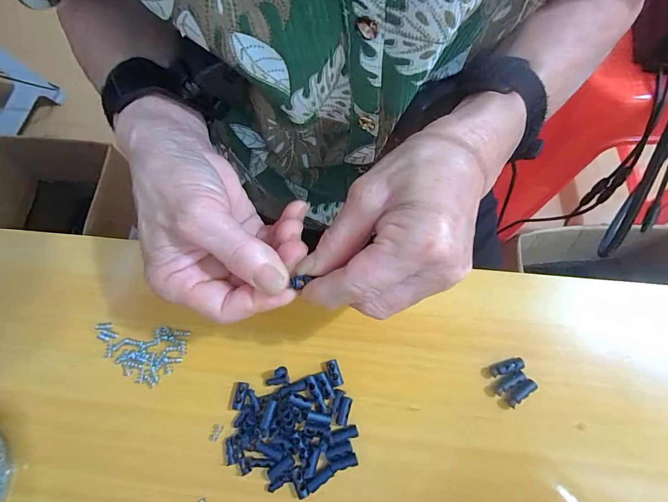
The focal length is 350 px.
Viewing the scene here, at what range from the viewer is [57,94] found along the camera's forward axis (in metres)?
0.964

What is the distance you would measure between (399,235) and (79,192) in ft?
3.003

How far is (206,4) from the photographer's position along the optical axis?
0.174m

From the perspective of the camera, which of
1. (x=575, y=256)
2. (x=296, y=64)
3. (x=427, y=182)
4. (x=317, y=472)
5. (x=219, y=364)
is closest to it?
(x=427, y=182)

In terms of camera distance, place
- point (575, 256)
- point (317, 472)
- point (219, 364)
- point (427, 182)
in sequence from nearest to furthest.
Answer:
1. point (427, 182)
2. point (317, 472)
3. point (219, 364)
4. point (575, 256)

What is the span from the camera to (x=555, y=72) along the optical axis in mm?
218

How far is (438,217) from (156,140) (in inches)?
6.46

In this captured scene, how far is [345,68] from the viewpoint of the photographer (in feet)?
0.723

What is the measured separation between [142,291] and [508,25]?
330 millimetres

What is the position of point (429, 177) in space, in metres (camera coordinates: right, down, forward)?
(0.045, -0.035, 0.165)

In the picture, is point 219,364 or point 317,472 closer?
point 317,472

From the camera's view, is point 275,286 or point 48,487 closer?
point 275,286

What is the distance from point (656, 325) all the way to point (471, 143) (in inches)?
7.94

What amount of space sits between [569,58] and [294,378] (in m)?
0.280

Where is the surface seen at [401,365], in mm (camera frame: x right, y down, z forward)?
(49, 83, 257)

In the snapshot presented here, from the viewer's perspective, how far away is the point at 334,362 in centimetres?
25.9

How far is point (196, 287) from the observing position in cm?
19.8

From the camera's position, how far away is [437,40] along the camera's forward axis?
17.8cm

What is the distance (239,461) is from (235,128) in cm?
26.1

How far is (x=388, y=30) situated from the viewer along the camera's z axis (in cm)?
18.6

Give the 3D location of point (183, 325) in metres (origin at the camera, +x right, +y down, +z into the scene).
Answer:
(-0.116, 0.058, 0.277)

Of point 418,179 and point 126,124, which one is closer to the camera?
point 418,179

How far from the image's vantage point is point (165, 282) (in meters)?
0.198
